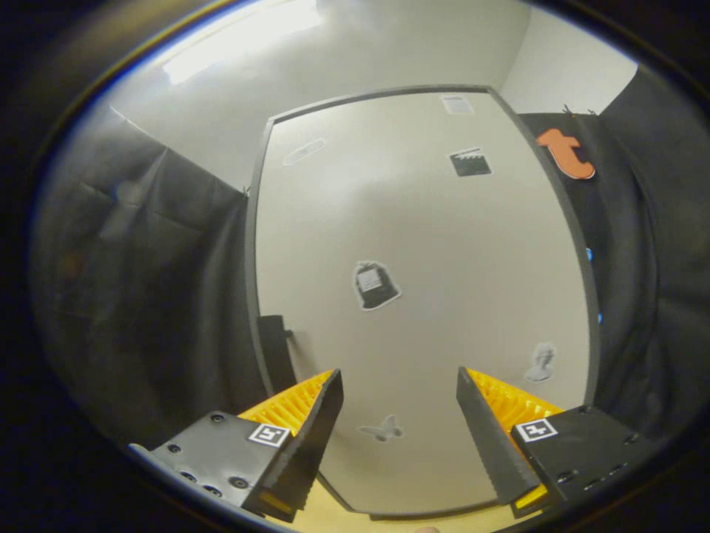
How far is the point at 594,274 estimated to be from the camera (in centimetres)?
50.0

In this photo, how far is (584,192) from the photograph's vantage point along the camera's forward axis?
0.525 m

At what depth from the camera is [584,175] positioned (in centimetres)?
51.2

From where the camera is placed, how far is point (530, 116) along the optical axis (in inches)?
24.99

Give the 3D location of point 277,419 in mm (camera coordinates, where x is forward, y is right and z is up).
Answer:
(91, -42, -82)

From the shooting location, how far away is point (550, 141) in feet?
1.938

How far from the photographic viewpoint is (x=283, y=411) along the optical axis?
99 millimetres

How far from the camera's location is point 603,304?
464 millimetres

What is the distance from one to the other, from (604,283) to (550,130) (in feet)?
2.385

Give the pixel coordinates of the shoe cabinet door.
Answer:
[433, 296]

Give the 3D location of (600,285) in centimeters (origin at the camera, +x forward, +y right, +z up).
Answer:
(48.2, 78.6, -6.2)

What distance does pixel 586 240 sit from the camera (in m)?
0.525

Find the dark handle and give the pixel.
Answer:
(276, 347)
